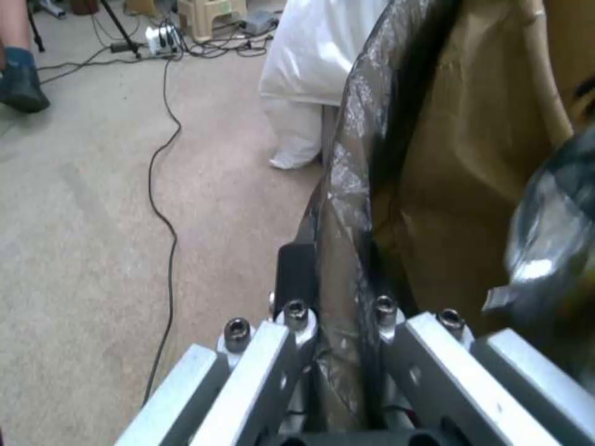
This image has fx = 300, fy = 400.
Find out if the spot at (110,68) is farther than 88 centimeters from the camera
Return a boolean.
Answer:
true
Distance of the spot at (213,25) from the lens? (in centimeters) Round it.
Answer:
189 centimeters
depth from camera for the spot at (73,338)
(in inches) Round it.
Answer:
25 inches
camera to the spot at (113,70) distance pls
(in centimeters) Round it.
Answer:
154 centimeters
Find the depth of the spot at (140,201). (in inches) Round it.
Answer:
35 inches
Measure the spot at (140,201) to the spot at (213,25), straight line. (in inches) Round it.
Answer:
53 inches
